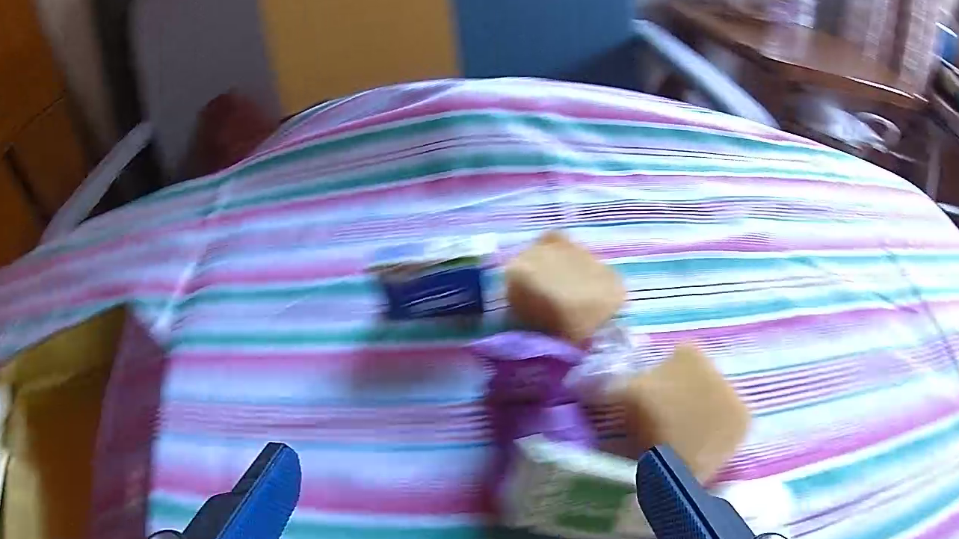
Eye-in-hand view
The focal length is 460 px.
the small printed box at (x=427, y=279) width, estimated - 0.06 m.
